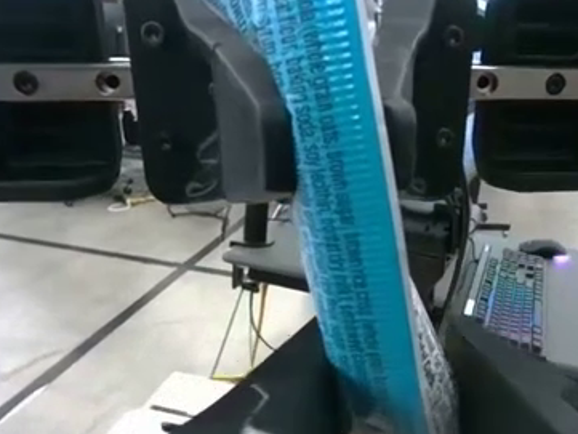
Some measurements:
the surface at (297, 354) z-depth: 8 cm.
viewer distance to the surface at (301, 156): 7 cm.
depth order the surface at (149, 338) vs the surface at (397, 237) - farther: The surface at (149, 338).
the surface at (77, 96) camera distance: 14 cm.
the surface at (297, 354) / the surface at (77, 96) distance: 10 cm.
